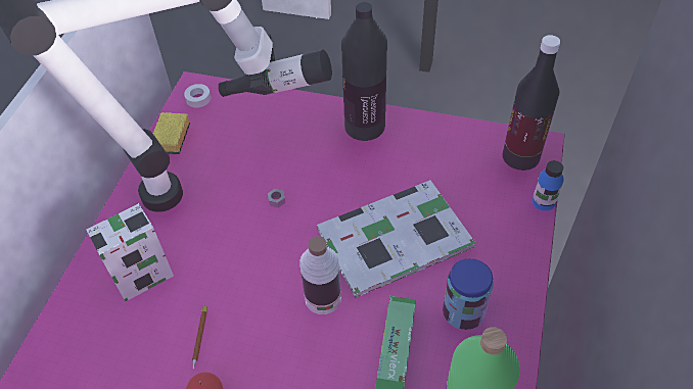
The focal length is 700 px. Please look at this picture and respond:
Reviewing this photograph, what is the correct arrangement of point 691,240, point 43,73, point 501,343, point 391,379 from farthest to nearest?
point 43,73, point 391,379, point 501,343, point 691,240

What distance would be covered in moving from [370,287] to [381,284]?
25mm

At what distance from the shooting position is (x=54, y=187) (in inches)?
51.95

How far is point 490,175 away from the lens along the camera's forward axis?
142.4cm

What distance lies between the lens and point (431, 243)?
4.289 ft

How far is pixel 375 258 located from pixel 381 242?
0.04 metres

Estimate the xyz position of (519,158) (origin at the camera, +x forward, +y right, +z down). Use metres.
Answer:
(1.406, 0.345, -0.071)

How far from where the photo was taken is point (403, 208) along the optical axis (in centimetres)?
135.9

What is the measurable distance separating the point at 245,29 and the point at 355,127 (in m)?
0.33

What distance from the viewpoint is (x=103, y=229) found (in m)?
1.17

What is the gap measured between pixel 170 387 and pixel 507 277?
0.62 m

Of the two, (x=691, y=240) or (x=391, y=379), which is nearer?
(x=691, y=240)

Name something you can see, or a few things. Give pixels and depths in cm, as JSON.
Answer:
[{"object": "book", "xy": [395, 237], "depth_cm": 131.8}, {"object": "bottle", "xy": [285, 75], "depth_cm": 133.4}]

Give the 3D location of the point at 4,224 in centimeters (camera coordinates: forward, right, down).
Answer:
(119.4, -59.7, 5.2)

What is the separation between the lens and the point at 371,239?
1316mm

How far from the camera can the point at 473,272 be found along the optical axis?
1.14 metres

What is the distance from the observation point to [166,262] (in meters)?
1.25

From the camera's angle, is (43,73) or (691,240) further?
(43,73)
